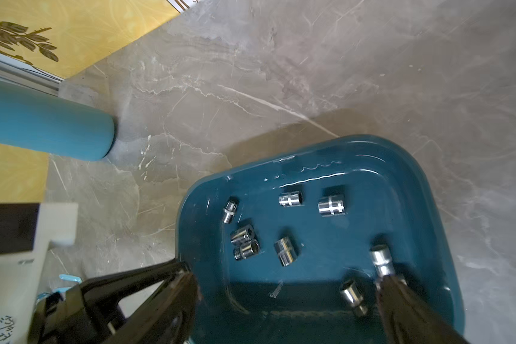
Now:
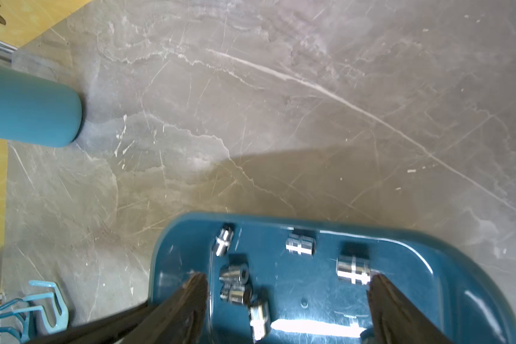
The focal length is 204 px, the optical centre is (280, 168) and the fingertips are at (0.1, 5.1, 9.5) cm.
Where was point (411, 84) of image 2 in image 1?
[372, 115]
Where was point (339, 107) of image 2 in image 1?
[318, 132]
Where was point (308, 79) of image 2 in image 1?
[294, 109]
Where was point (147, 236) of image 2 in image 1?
[161, 236]
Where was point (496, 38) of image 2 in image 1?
[432, 82]
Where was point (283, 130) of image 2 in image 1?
[275, 150]
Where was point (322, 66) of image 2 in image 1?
[306, 100]
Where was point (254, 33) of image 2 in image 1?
[255, 73]
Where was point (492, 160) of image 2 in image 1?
[431, 174]
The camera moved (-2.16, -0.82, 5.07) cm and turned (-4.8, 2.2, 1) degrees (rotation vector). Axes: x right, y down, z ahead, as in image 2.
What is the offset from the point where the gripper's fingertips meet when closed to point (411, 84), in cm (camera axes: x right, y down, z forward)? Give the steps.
Same point in image 1: (372, 115)
Lens distortion: small
Without the rotation = (372, 115) rotated by (4.8, -2.2, -1) degrees = (364, 96)
Disparity in x = 364 - 411 = -47 px
Pixels from centre = 364 - 280 = 84 px
Depth = (focal length × move right - pixels from centre × move ahead) / disparity = (204 × (-2.16) - 84 × 5.07) / (-47) = (-440.64 - 425.88) / (-47) = -866.52 / (-47) = 18.4 cm
Right of the camera ≈ 11.8 cm
Down from the camera ≈ -7.1 cm
Offset = (right, down, depth) - fingertips = (11.8, -7.1, 18.4) - (0.1, 5.1, 9.5) = (11.7, -12.2, 8.9) cm
If I closed now, would that point be between the fingertips? no
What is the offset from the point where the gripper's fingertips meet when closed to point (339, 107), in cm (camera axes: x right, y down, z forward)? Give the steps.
Same point in image 1: (318, 132)
Lens distortion: small
Without the rotation = (318, 132) rotated by (4.8, -2.2, -1) degrees = (310, 114)
Disparity in x = 310 - 339 = -29 px
Pixels from centre = 310 - 280 = 30 px
Depth = (focal length × move right - pixels from centre × move ahead) / disparity = (204 × (-2.16) - 30 × 5.07) / (-29) = (-440.64 - 152.1) / (-29) = -592.74 / (-29) = 20.4 cm
Right of the camera ≈ 5.8 cm
Down from the camera ≈ -5.7 cm
Offset = (right, down, depth) - fingertips = (5.8, -5.7, 20.4) - (0.1, 5.1, 9.5) = (5.7, -10.8, 10.9) cm
If I closed now, would that point be between the fingertips? no
